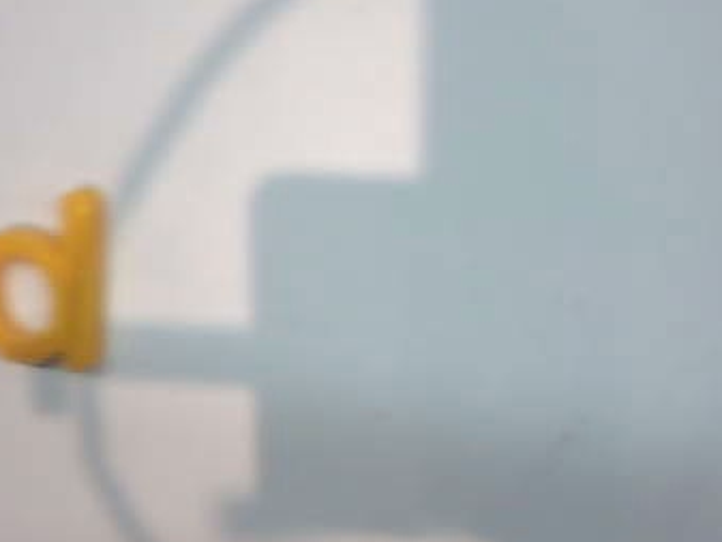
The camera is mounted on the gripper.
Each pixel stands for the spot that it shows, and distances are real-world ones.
Input: how far the point at (459, 114) from the point at (588, 271)
Output: 0.033 m
Input: how far the point at (682, 307) from the point at (675, 52)
Output: 0.040 m
Input: how far the point at (705, 343) from the point at (56, 457)
Output: 0.118 m
Input: I'd like the distance from the camera to the point at (472, 328).
Output: 0.163 m
Input: In this picture, how far from the camera is the point at (459, 114)?
Output: 0.154 m
